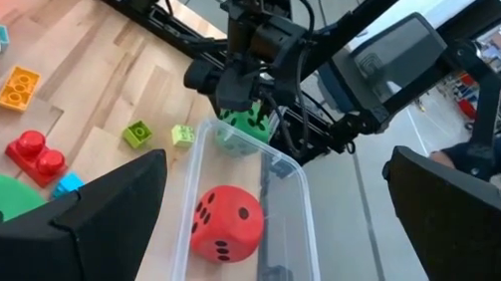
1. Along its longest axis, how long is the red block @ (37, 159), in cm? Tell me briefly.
The overall length of the red block @ (37, 159) works out to 6.1 cm.
